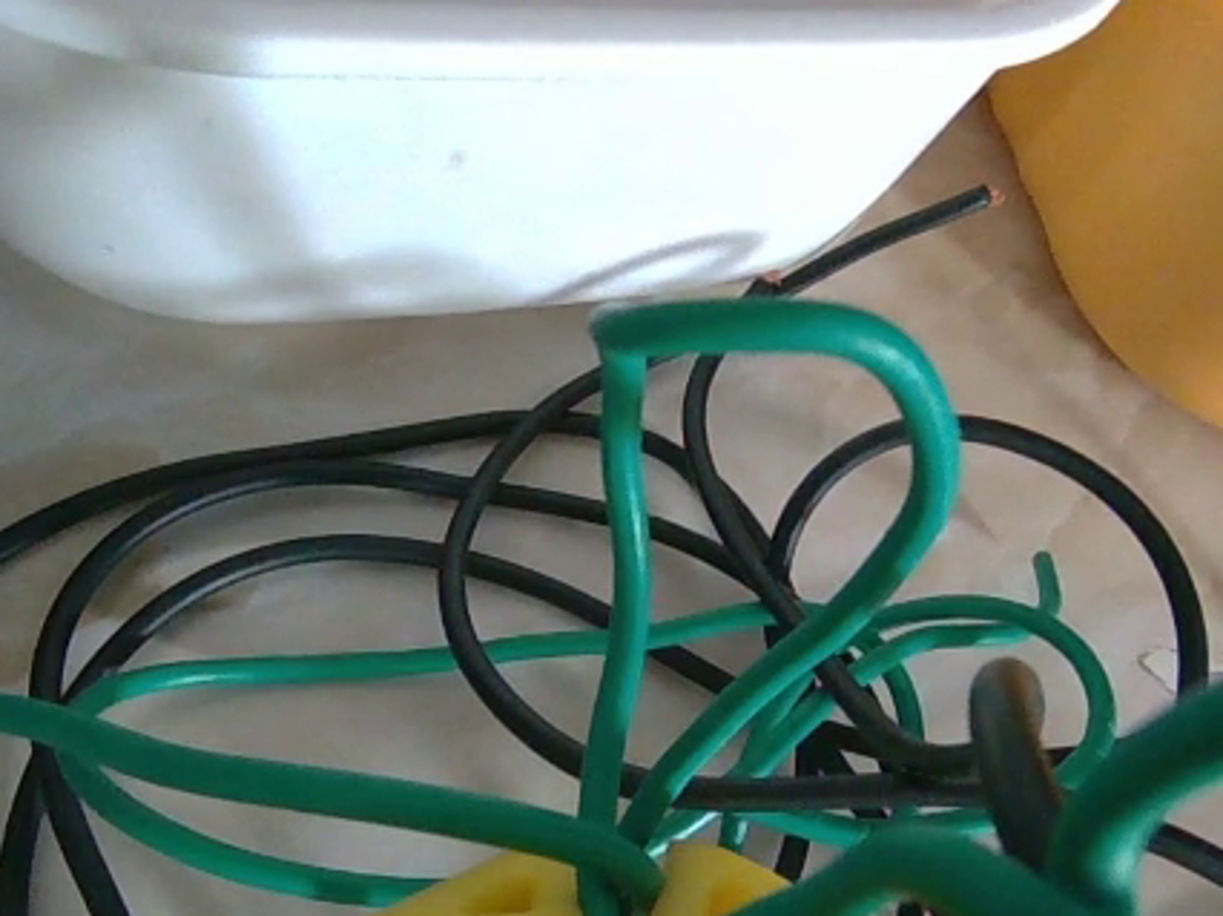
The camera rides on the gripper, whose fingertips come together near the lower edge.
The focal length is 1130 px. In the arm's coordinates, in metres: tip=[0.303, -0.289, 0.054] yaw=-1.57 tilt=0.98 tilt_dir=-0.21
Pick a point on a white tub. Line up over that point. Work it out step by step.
White tub: at (426, 119)
Where the gripper would land: (616, 910)
Error right in the picture ≈ -0.025 m
Error up in the picture ≈ 0.069 m
Picture right, in the arm's axes = (cos(yaw), sin(yaw)) = (cos(-1.57), sin(-1.57)) = (0.001, -1.000)
Picture up, in the arm's axes = (-sin(yaw), cos(yaw)) = (1.000, 0.001)
Move = error right × picture right + error up × picture up = -0.025 × (0.001, -1.000) + 0.069 × (1.000, 0.001) = (0.069, 0.025) m
New position = tip + move = (0.303, -0.289) + (0.069, 0.025) = (0.372, -0.264) m
Length of the move = √(0.069² + 0.025²) = 0.073 m
Lined up to begin with (within 0.02 m)? 0.073 ≥ 0.02, so no
